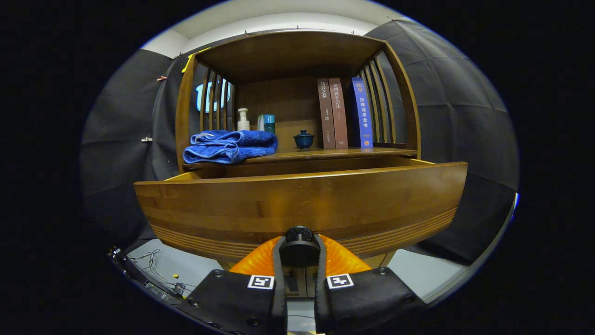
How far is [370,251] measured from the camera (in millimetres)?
145

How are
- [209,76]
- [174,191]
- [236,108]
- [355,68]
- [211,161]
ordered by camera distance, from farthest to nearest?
[236,108] → [355,68] → [209,76] → [211,161] → [174,191]

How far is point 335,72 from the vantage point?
48.0cm

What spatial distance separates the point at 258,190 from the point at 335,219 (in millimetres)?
78

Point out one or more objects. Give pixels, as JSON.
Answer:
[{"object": "drawer knob", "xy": [300, 236]}]

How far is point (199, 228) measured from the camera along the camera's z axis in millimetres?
139

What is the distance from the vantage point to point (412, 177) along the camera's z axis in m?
0.13

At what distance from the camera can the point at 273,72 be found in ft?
1.52

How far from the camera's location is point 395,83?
2.242ft

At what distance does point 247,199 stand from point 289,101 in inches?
21.88

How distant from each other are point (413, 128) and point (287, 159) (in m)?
0.28

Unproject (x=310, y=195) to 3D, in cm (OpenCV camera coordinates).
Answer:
(0.8, 2.2, 13.2)

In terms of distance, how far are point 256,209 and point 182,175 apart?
8.77 inches

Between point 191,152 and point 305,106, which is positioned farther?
point 305,106

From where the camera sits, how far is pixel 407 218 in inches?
5.48

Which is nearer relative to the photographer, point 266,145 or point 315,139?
point 266,145

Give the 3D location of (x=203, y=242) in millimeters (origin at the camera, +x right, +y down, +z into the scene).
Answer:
(-121, 99, 143)

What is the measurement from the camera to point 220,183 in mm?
129
